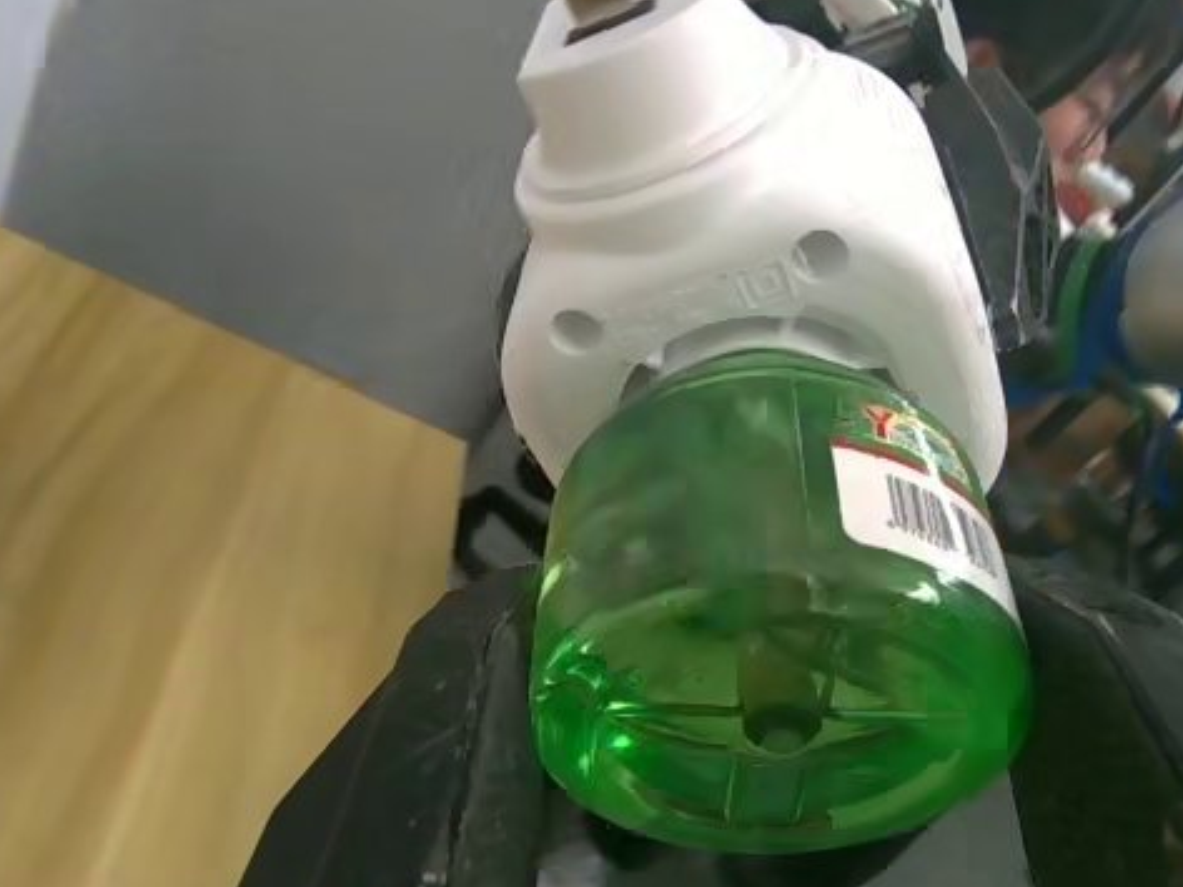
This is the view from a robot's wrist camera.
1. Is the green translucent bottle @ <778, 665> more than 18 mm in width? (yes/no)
yes
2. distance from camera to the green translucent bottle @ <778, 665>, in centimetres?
about 7.7 cm
